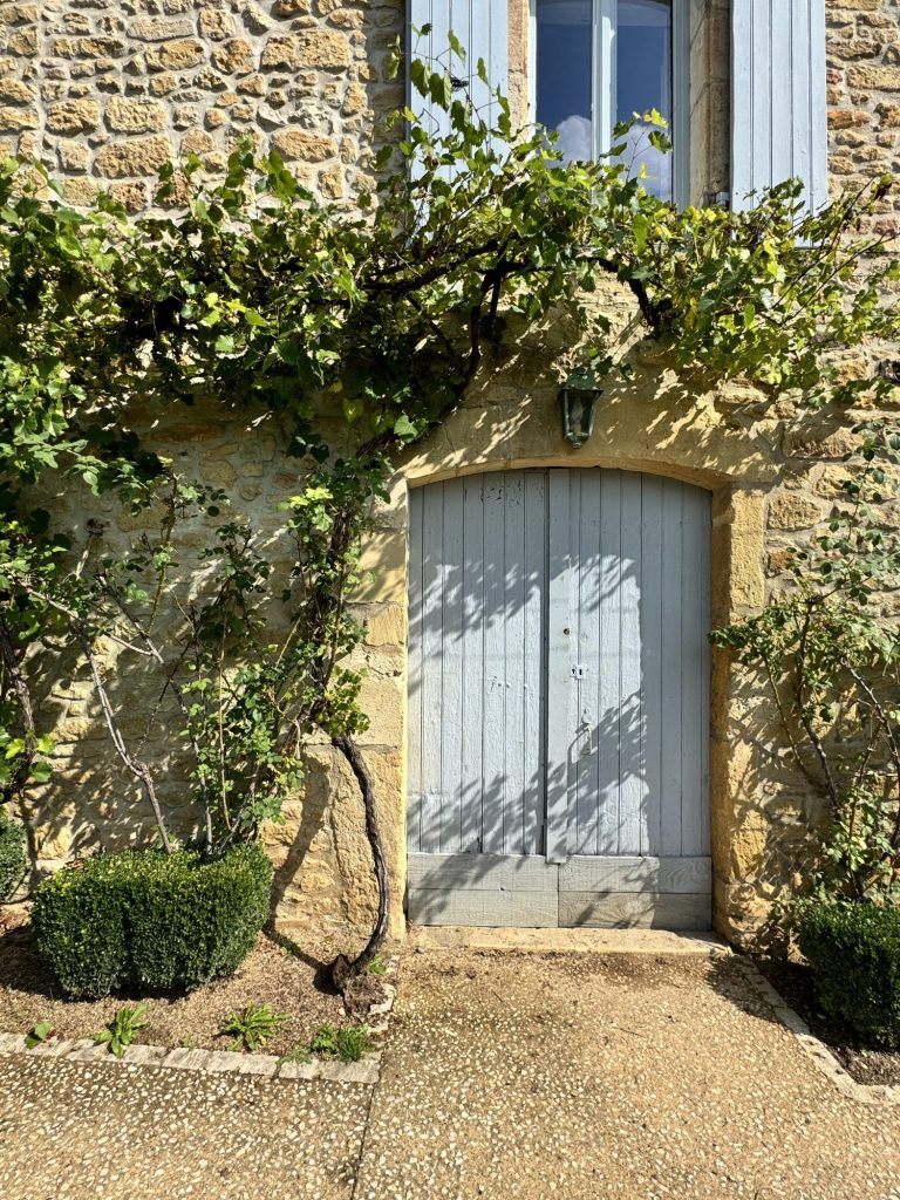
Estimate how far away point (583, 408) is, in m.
3.035
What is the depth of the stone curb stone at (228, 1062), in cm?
230.3
